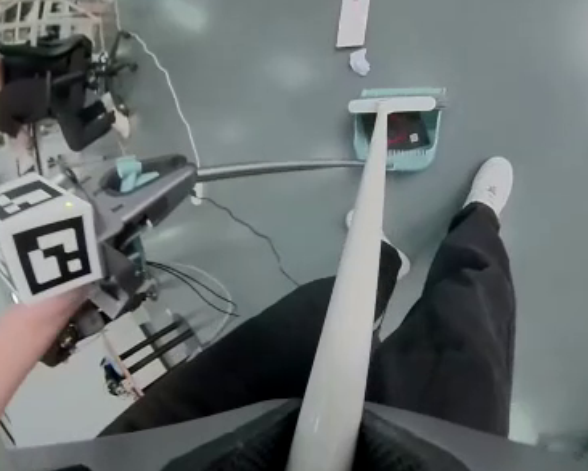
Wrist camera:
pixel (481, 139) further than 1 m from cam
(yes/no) No
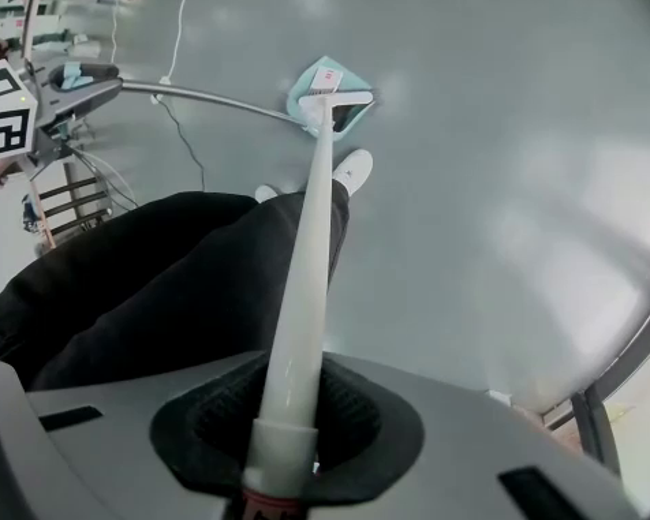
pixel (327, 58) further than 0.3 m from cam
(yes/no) Yes
